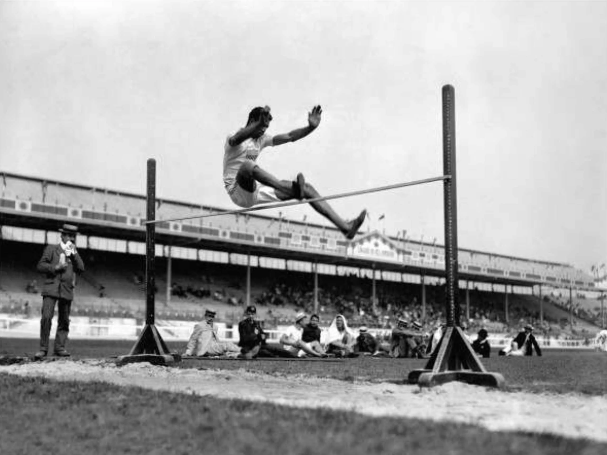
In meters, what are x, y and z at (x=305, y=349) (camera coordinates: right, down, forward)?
(0.03, 2.25, 14.46)

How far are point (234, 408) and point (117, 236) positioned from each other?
1425 inches

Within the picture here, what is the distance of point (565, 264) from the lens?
68438 millimetres

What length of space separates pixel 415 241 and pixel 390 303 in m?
7.24

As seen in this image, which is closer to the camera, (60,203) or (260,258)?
(60,203)

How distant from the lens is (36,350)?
14.5 m

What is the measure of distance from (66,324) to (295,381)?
4.77 m

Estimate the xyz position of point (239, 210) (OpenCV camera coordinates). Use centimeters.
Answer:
(-68, -18, 841)

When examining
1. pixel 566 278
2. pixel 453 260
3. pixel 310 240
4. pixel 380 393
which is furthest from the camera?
pixel 566 278

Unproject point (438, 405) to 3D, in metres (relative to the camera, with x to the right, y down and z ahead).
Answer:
(0.85, 1.12, 4.97)

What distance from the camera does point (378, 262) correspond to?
4709 cm

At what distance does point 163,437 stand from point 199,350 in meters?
9.42

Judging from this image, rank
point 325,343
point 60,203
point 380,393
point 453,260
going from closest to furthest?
1. point 380,393
2. point 453,260
3. point 325,343
4. point 60,203

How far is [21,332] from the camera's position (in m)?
24.0

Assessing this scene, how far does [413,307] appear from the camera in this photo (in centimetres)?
4969

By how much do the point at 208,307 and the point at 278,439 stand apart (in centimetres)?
3469

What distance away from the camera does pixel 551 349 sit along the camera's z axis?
33.6 m

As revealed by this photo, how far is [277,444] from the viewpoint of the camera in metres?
3.43

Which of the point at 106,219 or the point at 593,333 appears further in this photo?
the point at 593,333

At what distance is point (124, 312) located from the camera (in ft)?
101

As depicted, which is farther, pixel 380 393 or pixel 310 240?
pixel 310 240

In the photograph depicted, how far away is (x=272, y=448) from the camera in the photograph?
337cm

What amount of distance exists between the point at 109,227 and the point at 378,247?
17448 millimetres
